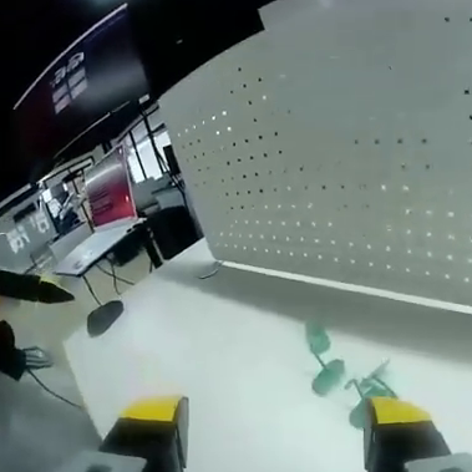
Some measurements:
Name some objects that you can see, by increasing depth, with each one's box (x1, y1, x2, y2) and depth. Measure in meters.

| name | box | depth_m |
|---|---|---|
| black computer mouse | [87, 300, 125, 337] | 0.476 |
| white desk | [54, 218, 142, 276] | 0.647 |

